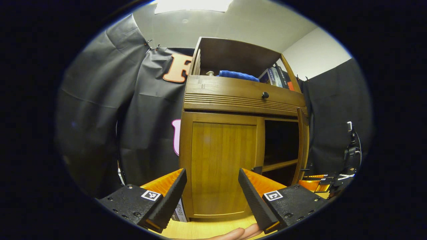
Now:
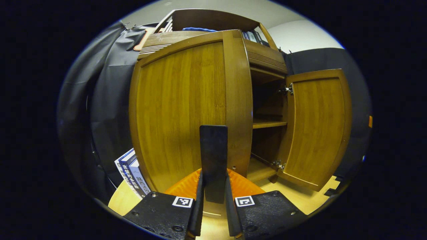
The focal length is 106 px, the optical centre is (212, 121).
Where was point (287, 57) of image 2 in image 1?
[304, 85]
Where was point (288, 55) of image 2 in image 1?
[304, 83]
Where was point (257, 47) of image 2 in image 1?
[285, 95]
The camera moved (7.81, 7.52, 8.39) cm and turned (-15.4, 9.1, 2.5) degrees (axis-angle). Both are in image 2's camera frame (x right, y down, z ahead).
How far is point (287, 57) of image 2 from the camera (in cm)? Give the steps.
In image 1: (304, 85)
Lens distortion: too large to triangulate
Depth by eye ~ 78.0 cm
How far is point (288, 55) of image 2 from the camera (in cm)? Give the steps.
In image 1: (304, 83)
Lens distortion: too large to triangulate
Depth by eye ~ 77.5 cm
